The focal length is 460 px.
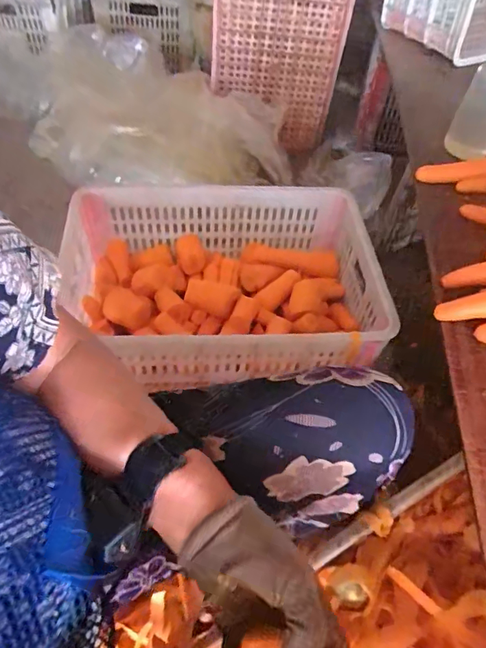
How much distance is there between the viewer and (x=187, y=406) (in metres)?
0.422

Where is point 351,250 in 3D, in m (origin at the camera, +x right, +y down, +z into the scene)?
(0.200, -0.135, 0.852)

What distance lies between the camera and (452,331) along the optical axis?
1.907 feet

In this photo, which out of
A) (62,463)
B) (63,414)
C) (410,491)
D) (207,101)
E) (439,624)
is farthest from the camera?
(207,101)

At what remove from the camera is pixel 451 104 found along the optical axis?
3.788ft

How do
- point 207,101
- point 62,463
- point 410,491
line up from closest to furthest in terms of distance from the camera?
point 62,463, point 410,491, point 207,101

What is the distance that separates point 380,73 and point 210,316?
987mm

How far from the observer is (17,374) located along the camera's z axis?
345mm

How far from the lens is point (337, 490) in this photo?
1.292ft

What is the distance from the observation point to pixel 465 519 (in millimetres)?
532

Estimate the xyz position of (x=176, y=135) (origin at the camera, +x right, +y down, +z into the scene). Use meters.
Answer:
(-0.174, -0.494, 1.211)

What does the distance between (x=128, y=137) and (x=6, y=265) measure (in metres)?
0.988

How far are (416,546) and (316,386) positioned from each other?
0.274 metres

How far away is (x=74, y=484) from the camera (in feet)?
1.113

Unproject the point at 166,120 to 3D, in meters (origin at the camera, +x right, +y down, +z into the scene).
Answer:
(-0.200, -0.533, 1.211)

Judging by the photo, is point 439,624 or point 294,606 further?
point 439,624

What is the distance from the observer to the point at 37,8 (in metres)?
1.332

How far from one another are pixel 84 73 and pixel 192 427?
1.237 metres

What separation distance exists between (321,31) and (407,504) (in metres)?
1.127

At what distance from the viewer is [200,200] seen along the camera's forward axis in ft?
2.814

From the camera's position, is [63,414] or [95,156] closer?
[63,414]

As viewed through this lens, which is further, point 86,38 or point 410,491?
point 86,38

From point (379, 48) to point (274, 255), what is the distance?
30.64 inches
